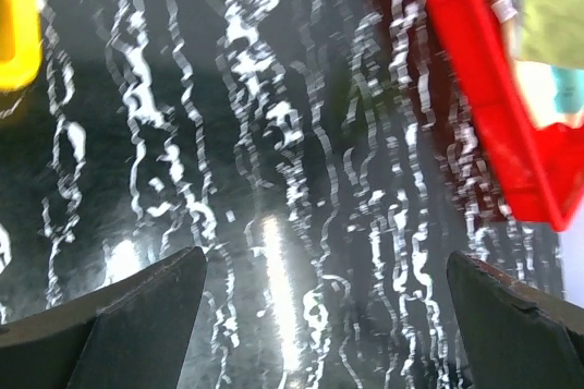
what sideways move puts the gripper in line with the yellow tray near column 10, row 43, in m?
left 0.186
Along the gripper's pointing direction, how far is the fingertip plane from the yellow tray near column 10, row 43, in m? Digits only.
0.147
